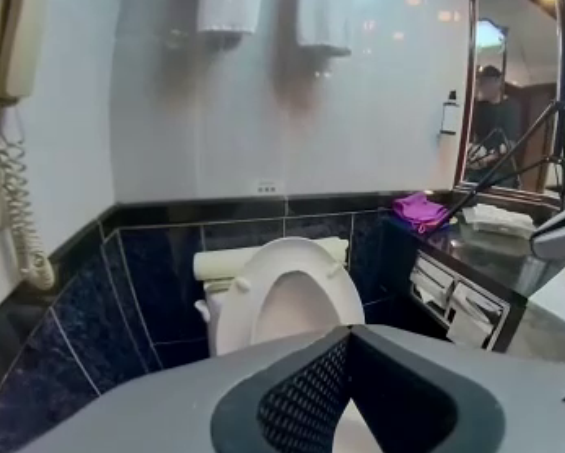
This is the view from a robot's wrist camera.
Q1. the depth at the spot at pixel [326, 289] in centimeters?
A1. roughly 58.9 cm

Q2. The spot at pixel [163, 106]: less than 24 cm from camera? Yes or no?
A2. no

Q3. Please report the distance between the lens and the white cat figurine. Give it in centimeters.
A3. white cat figurine not found

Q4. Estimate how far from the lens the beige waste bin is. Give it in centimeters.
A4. no beige waste bin in this image

Q5. Estimate, in the real 3D scene, the distance from the seat at [293, 285] to the spot at pixel [318, 56]. Give it in centimeters.
A5. roughly 60.9 cm

